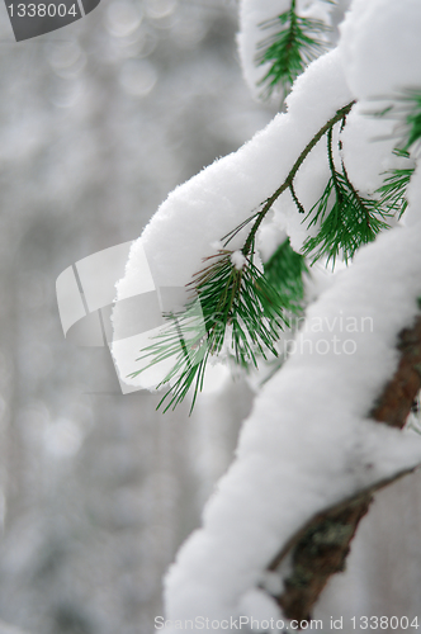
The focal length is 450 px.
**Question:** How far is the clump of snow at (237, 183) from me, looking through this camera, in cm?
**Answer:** 28.7 centimeters

